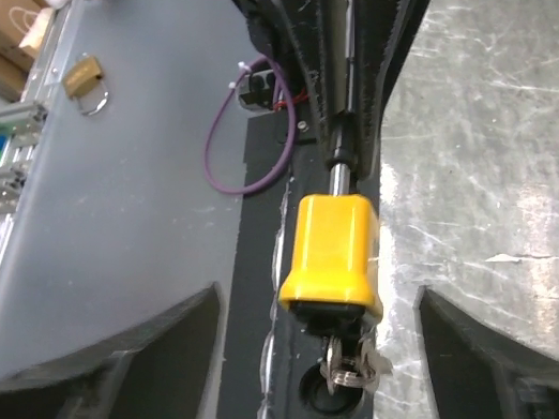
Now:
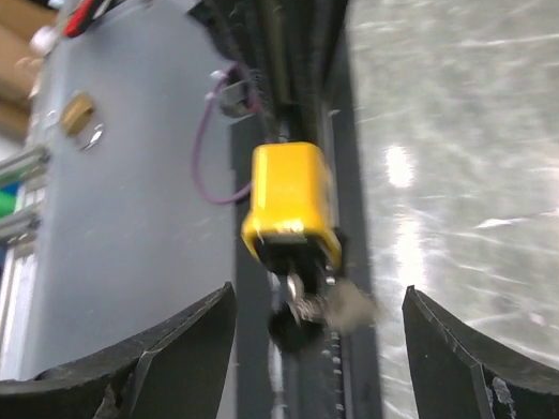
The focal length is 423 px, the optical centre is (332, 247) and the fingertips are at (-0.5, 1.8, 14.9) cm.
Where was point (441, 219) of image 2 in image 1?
[452, 246]
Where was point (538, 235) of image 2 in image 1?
[543, 276]
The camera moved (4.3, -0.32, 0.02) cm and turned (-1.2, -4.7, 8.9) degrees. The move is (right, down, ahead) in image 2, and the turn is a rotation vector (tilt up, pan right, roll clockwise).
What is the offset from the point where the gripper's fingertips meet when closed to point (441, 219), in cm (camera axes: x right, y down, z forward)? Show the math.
Match in image 1: (452, 246)
Lens distortion: small
With the camera's turn undone = (452, 246) rotated by (1.2, 4.7, -8.9) degrees = (488, 215)
Disparity in x = 488 - 441 = 47 px
Pixels from centre = 488 - 332 = 156 px
Depth = (focal length · move right - pixels from centre · move ahead) / disparity = (423 · 4.3 - 156 · 0.02) / 47 = (1818.9 - 3.12) / 47 = 1815.78 / 47 = 38.6 cm
Right of the camera = (x - centre x) · depth / focal length = (441 - 332) · 38.6 / 423 = 9.9 cm
Down from the camera = (y - centre y) · depth / focal length = (219 - 247) · 38.6 / 423 = -2.6 cm
From the fingertips = (right, down, depth) - fingertips = (9.9, -2.6, 38.6) - (-0.5, 1.8, 14.9) = (10.4, -4.4, 23.7) cm
If I closed now, would that point be between the fingertips? no
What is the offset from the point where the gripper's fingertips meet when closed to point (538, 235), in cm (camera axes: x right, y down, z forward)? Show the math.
Match in image 1: (543, 276)
Lens distortion: small
With the camera's turn undone = (543, 276) rotated by (1.2, 4.7, -8.9) degrees = (589, 231)
Disparity in x = 589 - 538 = 51 px
Pixels from centre = 589 - 332 = 257 px
Depth = (focal length · move right - pixels from centre · move ahead) / disparity = (423 · 4.3 - 257 · 0.02) / 51 = (1818.9 - 5.14) / 51 = 1813.76 / 51 = 35.6 cm
Right of the camera = (x - centre x) · depth / focal length = (538 - 332) · 35.6 / 423 = 17.3 cm
Down from the camera = (y - centre y) · depth / focal length = (235 - 247) · 35.6 / 423 = -1.0 cm
From the fingertips = (right, down, depth) - fingertips = (17.3, -1.0, 35.6) - (-0.5, 1.8, 14.9) = (17.8, -2.8, 20.7) cm
If I closed now, would that point be between the fingertips? no
